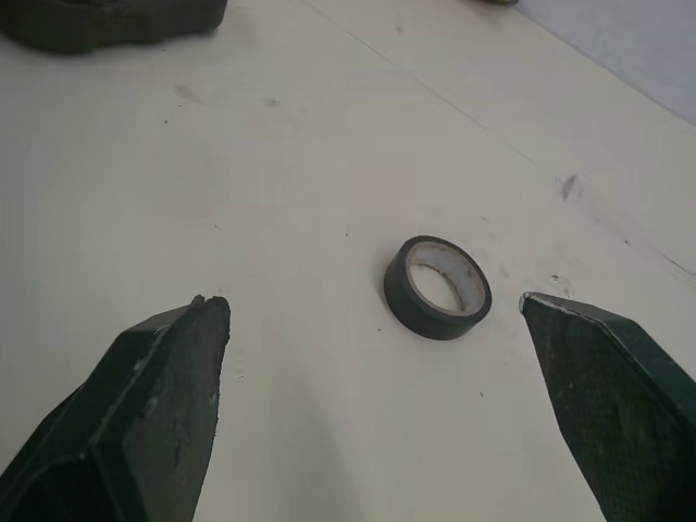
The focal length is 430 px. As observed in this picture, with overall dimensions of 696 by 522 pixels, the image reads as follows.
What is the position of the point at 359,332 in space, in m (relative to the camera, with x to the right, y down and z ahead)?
(0.006, 0.028, 0.176)

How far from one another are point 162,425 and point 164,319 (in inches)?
0.80

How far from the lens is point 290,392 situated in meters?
0.148

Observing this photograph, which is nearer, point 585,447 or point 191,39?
point 585,447

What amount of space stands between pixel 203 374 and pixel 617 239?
0.319 metres

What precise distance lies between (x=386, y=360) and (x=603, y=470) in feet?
0.344

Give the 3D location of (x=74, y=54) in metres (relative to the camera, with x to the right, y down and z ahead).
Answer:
(-0.141, -0.109, 0.221)

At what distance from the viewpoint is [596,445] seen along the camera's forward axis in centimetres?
7.2

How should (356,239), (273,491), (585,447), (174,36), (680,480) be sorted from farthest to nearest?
(174,36) → (356,239) → (273,491) → (585,447) → (680,480)

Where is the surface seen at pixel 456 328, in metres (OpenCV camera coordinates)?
(0.048, 0.028, 0.184)

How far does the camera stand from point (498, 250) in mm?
244

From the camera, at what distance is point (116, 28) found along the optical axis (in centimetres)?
22.6

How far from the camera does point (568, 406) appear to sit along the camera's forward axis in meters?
0.082

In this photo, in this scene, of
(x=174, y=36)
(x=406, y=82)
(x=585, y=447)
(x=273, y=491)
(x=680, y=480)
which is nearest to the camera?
(x=680, y=480)

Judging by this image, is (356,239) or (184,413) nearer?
(184,413)

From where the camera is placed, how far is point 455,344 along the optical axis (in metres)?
0.188

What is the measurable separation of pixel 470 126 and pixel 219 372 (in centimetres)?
29.8

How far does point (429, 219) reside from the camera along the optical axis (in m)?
0.238

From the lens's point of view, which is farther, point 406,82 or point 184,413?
point 406,82

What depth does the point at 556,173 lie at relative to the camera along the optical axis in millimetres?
333

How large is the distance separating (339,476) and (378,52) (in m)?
0.327

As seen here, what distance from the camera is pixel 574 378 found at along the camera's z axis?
0.079m

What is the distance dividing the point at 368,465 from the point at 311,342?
0.048m
